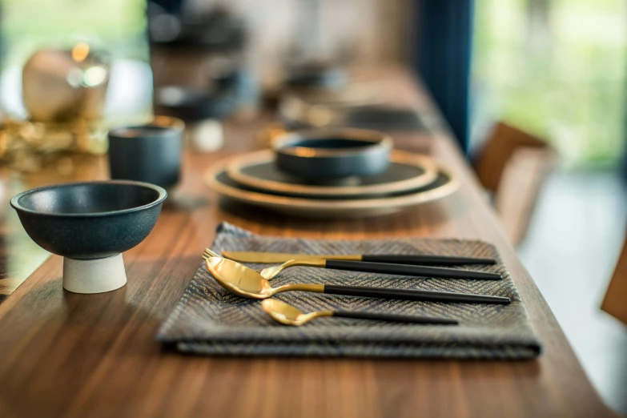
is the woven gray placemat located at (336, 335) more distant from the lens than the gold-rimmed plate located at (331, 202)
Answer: No
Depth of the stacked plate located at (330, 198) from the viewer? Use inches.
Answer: 42.7 in
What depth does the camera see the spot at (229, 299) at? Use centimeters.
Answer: 82.3 cm
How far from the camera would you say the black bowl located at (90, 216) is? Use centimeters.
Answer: 80.7 cm
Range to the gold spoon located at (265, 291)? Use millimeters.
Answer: 830 mm
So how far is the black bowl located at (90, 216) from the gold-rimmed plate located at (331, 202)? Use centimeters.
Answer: 31.6 cm
